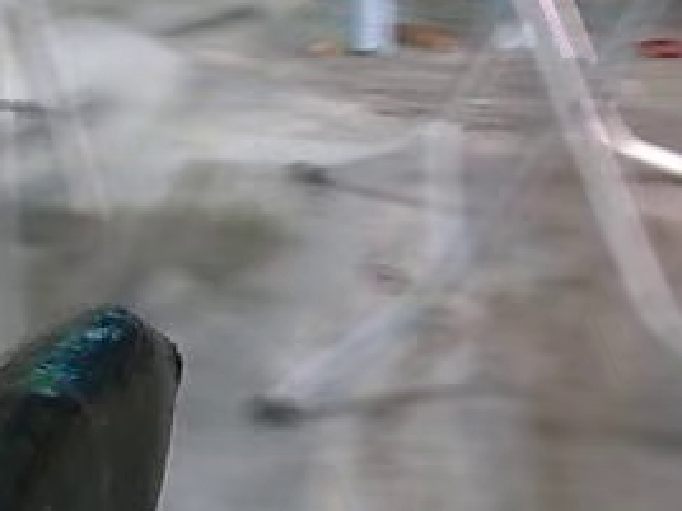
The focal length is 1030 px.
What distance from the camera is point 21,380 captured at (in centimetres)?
8.0

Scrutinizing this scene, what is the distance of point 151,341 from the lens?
0.317ft

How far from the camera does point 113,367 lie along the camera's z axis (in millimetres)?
86

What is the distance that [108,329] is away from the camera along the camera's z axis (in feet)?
0.299

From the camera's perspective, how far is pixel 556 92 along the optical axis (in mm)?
967

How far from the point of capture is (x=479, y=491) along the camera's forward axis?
1086 mm

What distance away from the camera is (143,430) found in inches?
3.63

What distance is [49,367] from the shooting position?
82mm
